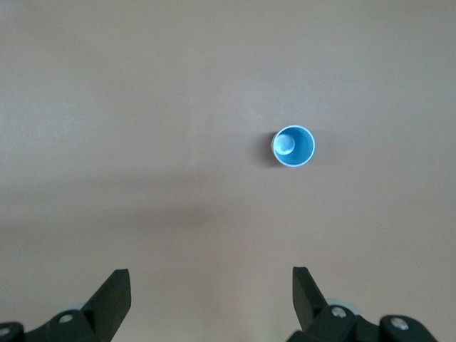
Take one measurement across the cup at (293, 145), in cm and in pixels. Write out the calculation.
Real size ≈ 8.5 cm
Edge pixels: (293, 125), (293, 166)
Size in pixels = 166 − 125 = 41 px
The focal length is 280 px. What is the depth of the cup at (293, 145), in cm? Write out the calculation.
Distance = focal length × real size / size in pixels = 280 × 8.5 / 41 = 58.0 cm
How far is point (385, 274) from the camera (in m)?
0.664
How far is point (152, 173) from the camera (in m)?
0.645
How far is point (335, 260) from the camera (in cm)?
66.2
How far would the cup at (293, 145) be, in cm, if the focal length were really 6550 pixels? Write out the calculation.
Distance = focal length × real size / size in pixels = 6550 × 8.5 / 41 = 1357.9 cm
